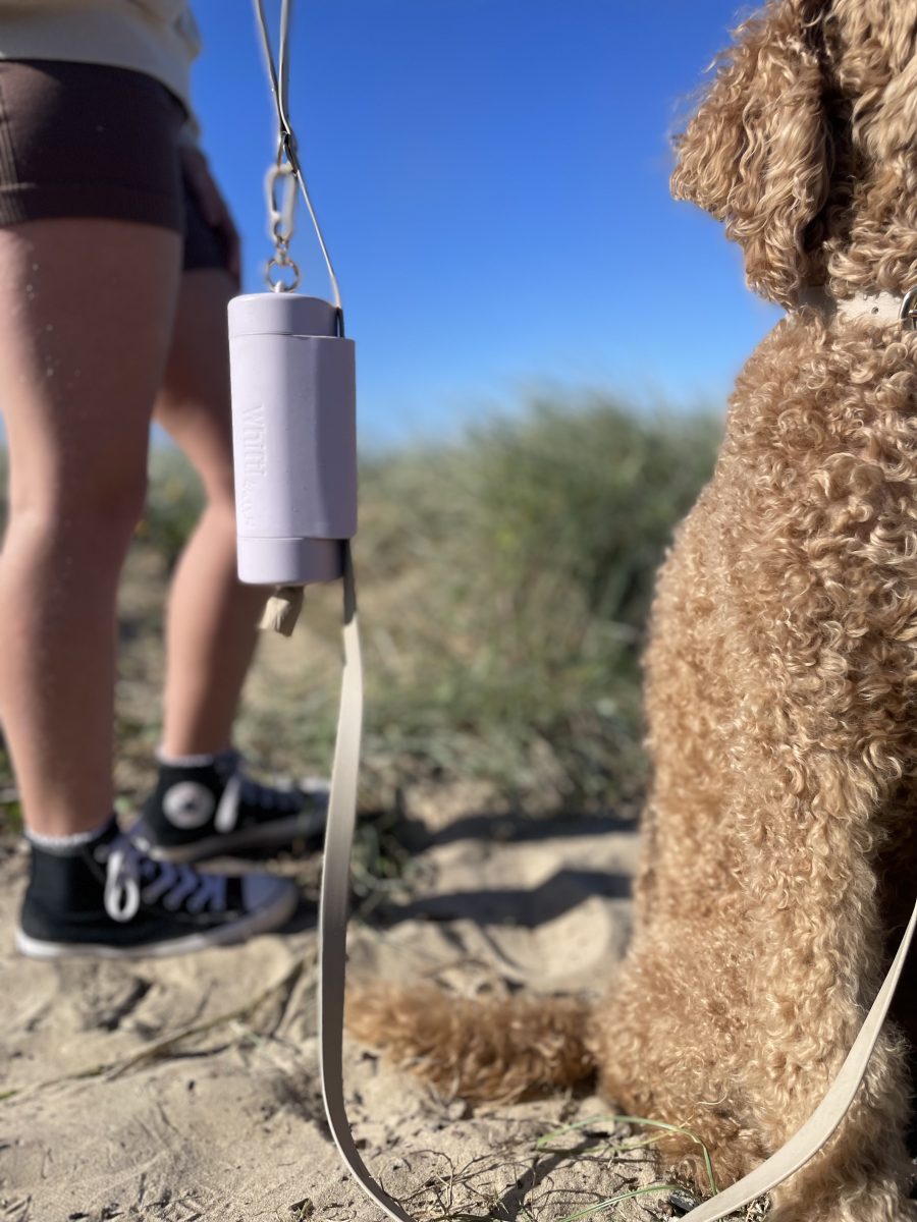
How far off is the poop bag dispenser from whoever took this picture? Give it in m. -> 0.902
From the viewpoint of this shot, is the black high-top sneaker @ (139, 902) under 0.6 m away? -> No.
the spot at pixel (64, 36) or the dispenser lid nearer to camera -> dispenser lid
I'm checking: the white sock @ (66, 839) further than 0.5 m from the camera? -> Yes.
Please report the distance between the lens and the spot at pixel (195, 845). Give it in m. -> 1.377
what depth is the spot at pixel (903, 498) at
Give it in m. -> 0.804
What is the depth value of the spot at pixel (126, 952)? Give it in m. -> 1.237
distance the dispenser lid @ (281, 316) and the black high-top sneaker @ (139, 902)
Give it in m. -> 0.588
